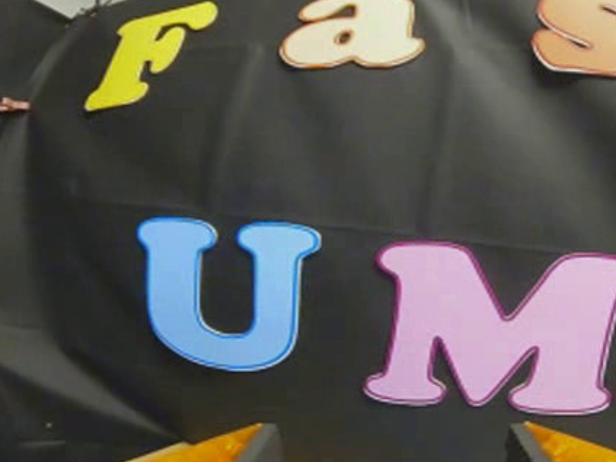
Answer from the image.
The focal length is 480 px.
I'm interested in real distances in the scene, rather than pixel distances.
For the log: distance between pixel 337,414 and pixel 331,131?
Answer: 49.8cm
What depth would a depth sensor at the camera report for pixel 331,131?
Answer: 69.6cm
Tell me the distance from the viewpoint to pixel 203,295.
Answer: 74.9cm
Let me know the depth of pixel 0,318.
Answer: 72.9cm
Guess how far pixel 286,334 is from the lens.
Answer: 70.1cm
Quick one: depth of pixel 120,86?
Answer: 77.6cm
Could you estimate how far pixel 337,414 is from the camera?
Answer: 67.9cm
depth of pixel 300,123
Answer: 71.5cm
